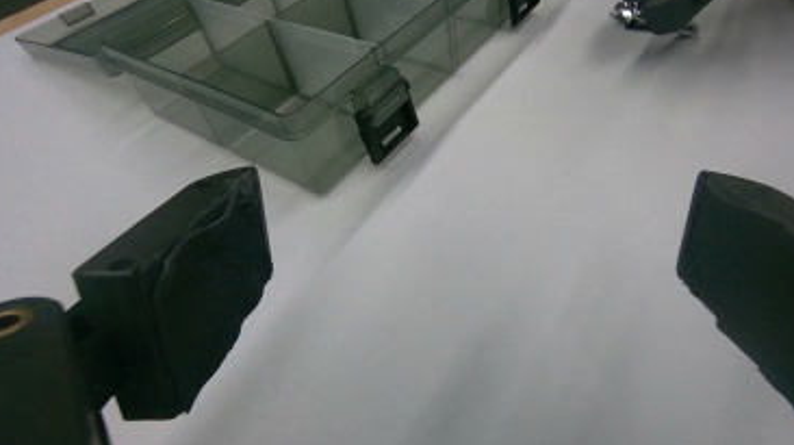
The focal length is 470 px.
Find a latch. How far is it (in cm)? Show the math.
Position in the image: (385, 107)
Opposite edges: (376, 77), (394, 149)
Apparent size = sqrt((394 - 376)^2 + (149 - 77)^2) = 74 px
Actual size ≈ 3.0 cm
Distance = focal length * actual size / apparent size = 470 * 3.0 / 74 = 19.1 cm
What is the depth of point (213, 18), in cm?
23.3
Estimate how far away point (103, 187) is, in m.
0.210
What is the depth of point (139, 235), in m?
0.070
